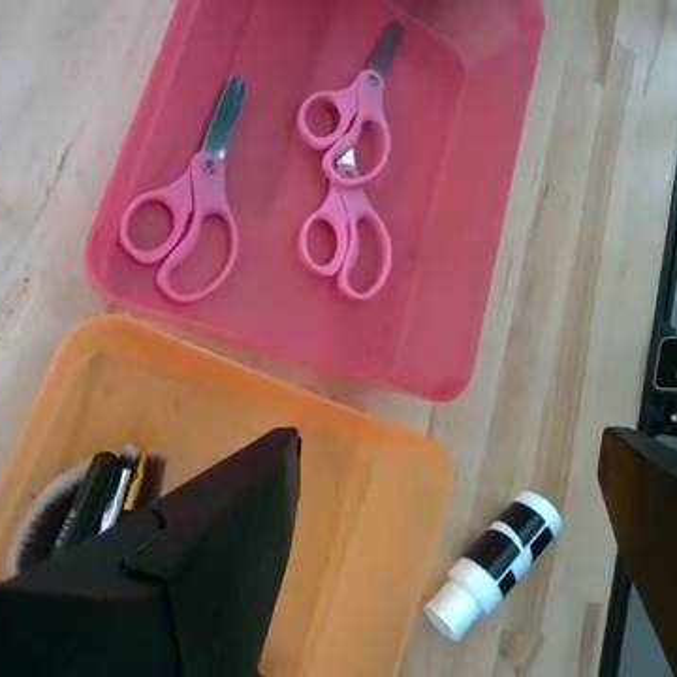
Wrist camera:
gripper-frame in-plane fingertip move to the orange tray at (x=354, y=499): 0.036 metres to the left / 0.145 metres down
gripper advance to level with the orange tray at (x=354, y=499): 0.199 metres
